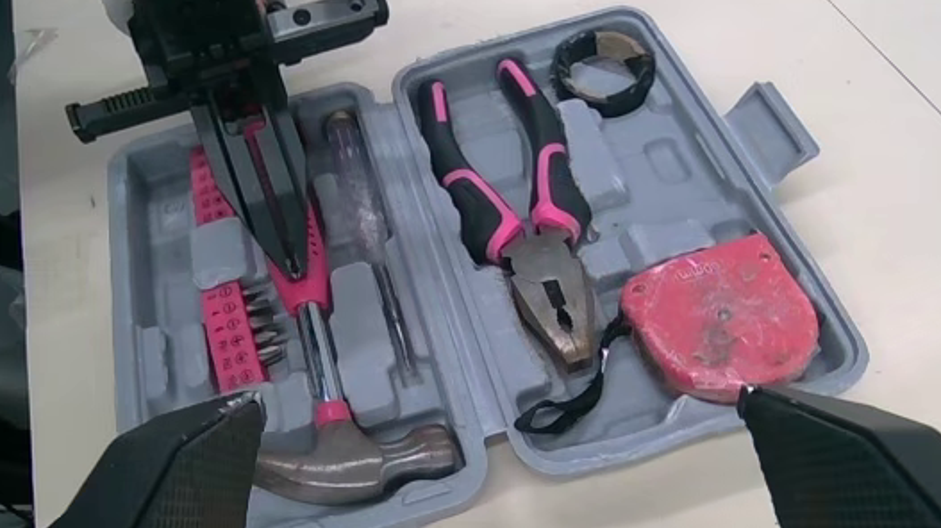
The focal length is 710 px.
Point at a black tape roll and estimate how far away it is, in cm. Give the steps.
Pixel: (616, 47)
Opposite edges: (554, 74), (654, 74)
Apparent span = 654 - 554 = 100 px
Actual span ~ 4.2 cm
Distance from the camera = focal length * actual span / apparent span = 710 * 4.2 / 100 = 29.8 cm
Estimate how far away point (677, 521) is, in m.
0.221
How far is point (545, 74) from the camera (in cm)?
31.3
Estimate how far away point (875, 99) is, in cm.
29.8
